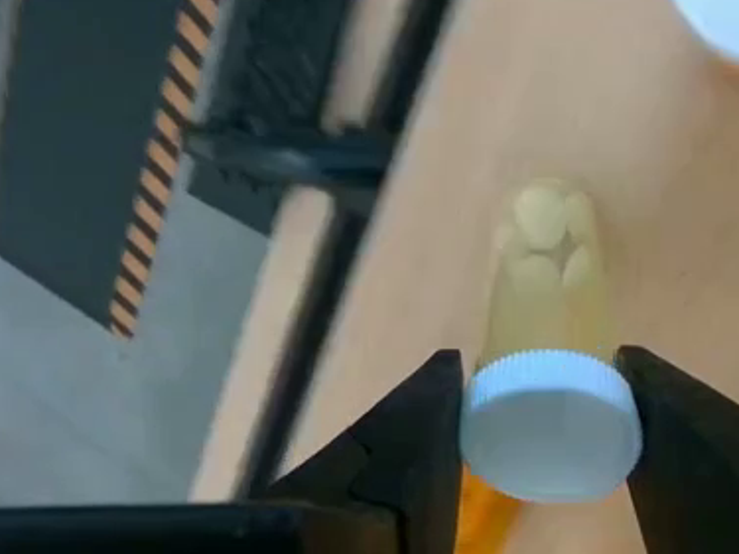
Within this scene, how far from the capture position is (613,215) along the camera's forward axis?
135mm

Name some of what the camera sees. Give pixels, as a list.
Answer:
- pale yellow medicine bottle [552,334]

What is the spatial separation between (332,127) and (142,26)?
126.0 cm

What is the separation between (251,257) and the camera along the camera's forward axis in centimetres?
137.7

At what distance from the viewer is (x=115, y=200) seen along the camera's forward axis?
1507mm

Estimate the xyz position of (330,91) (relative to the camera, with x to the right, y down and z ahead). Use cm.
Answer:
(-1.2, -5.9, 20.8)

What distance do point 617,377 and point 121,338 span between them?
65.33 inches

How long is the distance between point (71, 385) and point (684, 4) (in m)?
1.88

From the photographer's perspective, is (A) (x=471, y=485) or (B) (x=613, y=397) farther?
(A) (x=471, y=485)

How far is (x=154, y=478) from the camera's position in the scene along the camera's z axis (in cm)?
170.7

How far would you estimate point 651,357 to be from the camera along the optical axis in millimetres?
95

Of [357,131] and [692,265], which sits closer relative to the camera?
[692,265]

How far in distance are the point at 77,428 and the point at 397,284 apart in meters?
1.83

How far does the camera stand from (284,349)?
22.3cm

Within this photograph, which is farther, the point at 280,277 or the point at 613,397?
the point at 280,277

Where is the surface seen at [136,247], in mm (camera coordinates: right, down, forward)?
(-504, -66, 1515)

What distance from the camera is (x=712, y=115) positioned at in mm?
121

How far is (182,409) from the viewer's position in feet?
5.22
